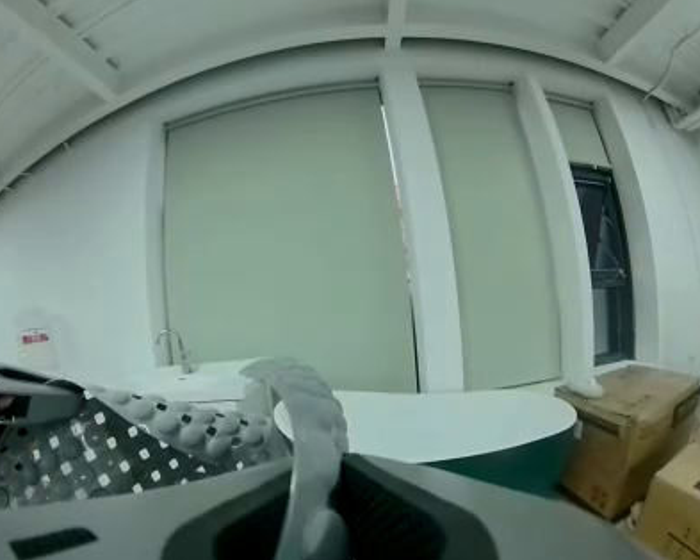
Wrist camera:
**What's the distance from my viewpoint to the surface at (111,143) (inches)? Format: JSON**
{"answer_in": 60.5}

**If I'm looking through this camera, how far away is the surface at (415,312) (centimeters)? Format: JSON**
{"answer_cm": 151.9}

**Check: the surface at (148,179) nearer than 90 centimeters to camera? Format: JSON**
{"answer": false}

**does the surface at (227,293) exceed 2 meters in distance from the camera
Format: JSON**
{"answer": false}

